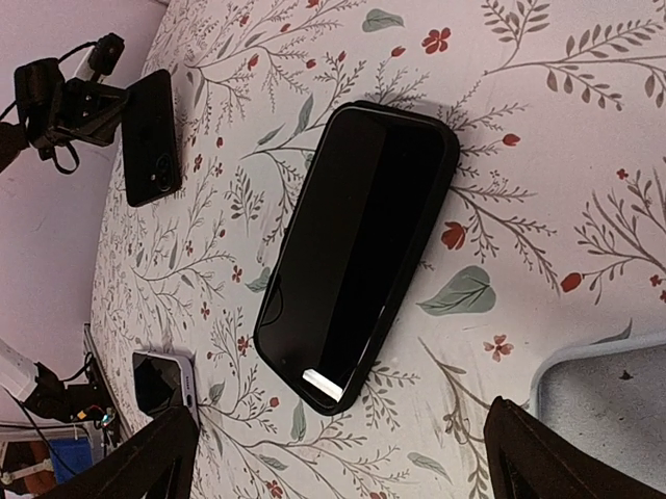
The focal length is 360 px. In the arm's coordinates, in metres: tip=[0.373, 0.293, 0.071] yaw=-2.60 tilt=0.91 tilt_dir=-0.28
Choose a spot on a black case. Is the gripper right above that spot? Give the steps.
Black case: pixel (452, 146)
Spot straight below the gripper: (435, 387)
Gap right in the picture: about 0.019 m
Gap up in the picture: about 0.099 m
Picture right, in the arm's axes = (cos(yaw), sin(yaw)) = (cos(-2.60), sin(-2.60)) = (-0.857, -0.516)
Picture up, in the arm's axes = (-sin(yaw), cos(yaw)) = (0.516, -0.857)
Move = gap right * picture right + gap up * picture up = 0.019 * (-0.857, -0.516) + 0.099 * (0.516, -0.857) = (0.035, -0.095) m
Target = tip + move = (0.373, 0.293) + (0.035, -0.095) = (0.408, 0.198) m
Length of the move = sqrt(0.035^2 + (-0.095)^2) = 0.101 m
Lined up (within 0.02 m)? 0.101 >= 0.02, so no
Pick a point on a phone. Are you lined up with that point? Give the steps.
Phone: pixel (378, 181)
Spot straight below the gripper: (435, 387)
Gap right in the picture: about -0.016 m
Gap up in the picture: about 0.091 m
Picture right, in the arm's axes = (cos(yaw), sin(yaw)) = (cos(-2.60), sin(-2.60)) = (-0.857, -0.516)
Picture up, in the arm's axes = (-sin(yaw), cos(yaw)) = (0.516, -0.857)
Move = gap right * picture right + gap up * picture up = -0.016 * (-0.857, -0.516) + 0.091 * (0.516, -0.857) = (0.061, -0.070) m
Target = tip + move = (0.373, 0.293) + (0.061, -0.070) = (0.434, 0.223) m
Length of the move = sqrt(0.061^2 + (-0.070)^2) = 0.093 m
Lined up (within 0.02 m)? 0.093 >= 0.02, so no
